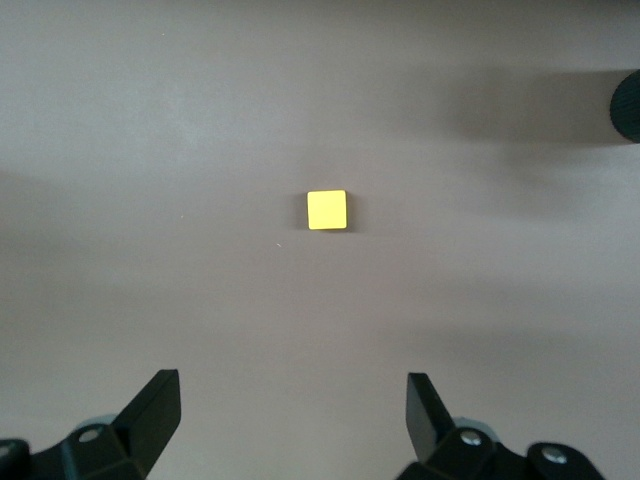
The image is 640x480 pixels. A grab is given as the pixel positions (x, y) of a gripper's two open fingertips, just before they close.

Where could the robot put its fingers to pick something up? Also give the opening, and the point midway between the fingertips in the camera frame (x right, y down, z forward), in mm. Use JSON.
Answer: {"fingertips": [[304, 209], [352, 207]], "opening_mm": 67, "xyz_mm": [8, -46, 535]}

